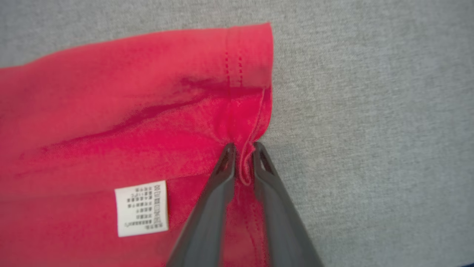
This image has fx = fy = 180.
<question>Width across the small white tag, please. [inches] Answer in JSON.</question>
<answer>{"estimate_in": 1.0}</answer>
<question>From the red cloth @ 126,109, how far is the small white tag @ 142,205? [inches] Answer in JSON.</question>
<answer>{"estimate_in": 1.9}</answer>
